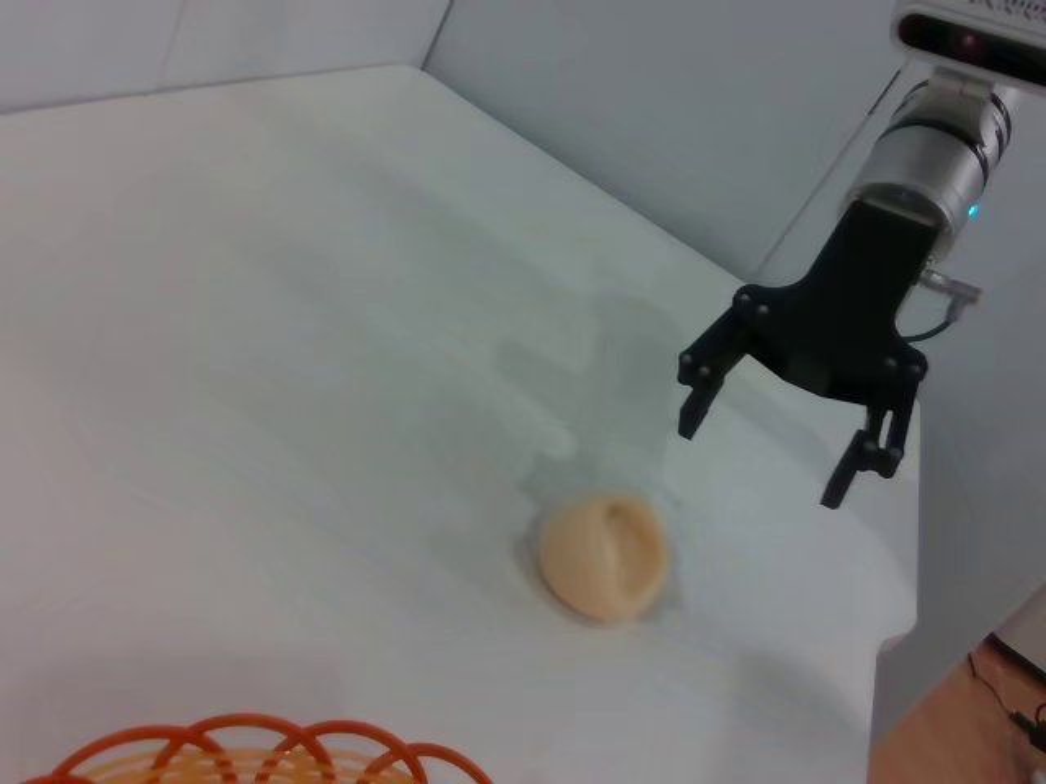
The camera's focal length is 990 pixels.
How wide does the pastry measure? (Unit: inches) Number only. 2.5
